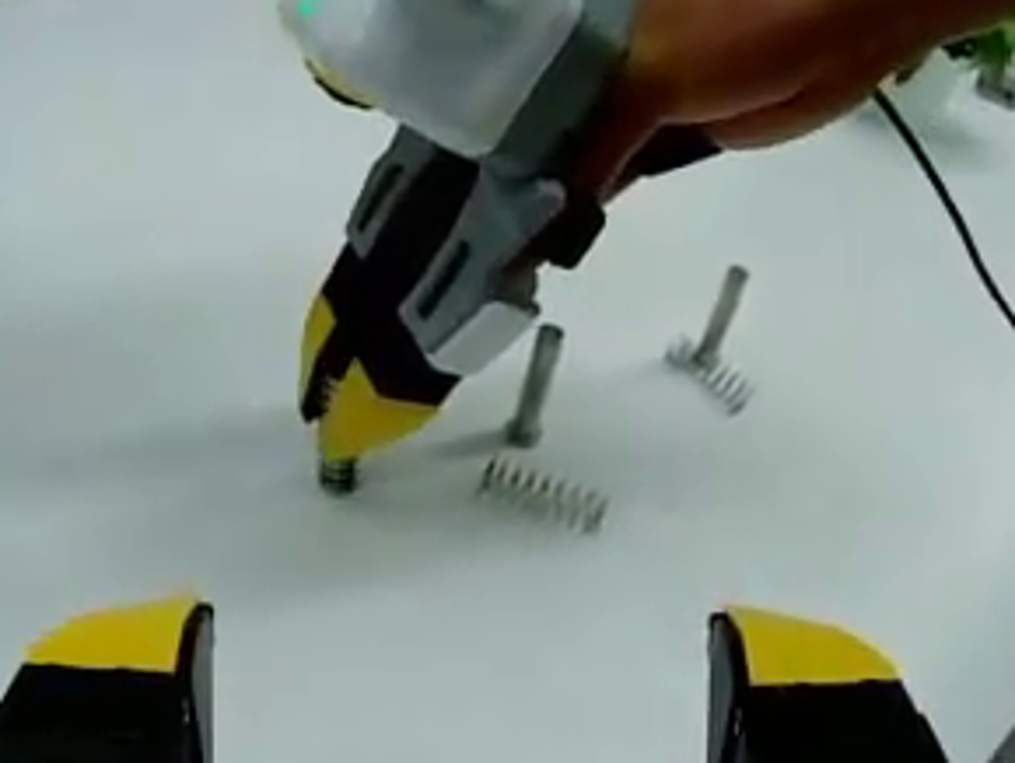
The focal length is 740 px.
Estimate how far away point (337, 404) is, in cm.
24.3
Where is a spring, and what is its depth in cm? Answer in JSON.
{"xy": [568, 505], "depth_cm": 29.1}
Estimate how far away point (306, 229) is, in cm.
43.9
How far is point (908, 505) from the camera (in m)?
0.307
